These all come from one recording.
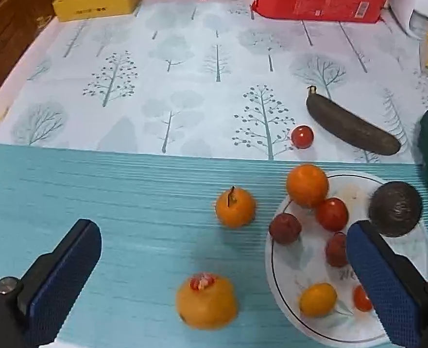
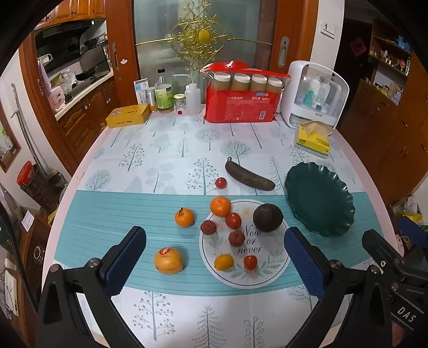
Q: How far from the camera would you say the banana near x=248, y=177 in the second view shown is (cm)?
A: 38.6 centimeters from the camera.
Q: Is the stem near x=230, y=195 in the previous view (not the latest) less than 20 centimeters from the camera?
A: no
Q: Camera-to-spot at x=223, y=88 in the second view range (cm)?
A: The depth is 46.1 centimeters.
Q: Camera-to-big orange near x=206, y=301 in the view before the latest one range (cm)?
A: Close to 21.8 centimeters.
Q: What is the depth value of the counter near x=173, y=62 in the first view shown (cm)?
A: That's 42.9 centimeters.
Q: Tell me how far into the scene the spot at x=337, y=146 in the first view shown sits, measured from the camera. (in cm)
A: I'd say 35.0 centimeters.
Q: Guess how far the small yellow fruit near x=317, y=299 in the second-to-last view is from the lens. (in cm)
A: Its depth is about 23.5 centimeters.
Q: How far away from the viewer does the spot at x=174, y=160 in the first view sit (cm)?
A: Approximately 34.0 centimeters.
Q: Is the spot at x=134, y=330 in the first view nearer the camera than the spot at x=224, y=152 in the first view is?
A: yes
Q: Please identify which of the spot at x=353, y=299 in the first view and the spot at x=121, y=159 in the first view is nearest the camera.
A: Looks like the spot at x=353, y=299 in the first view.
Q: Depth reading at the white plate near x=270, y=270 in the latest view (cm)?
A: About 27.6 centimeters from the camera.
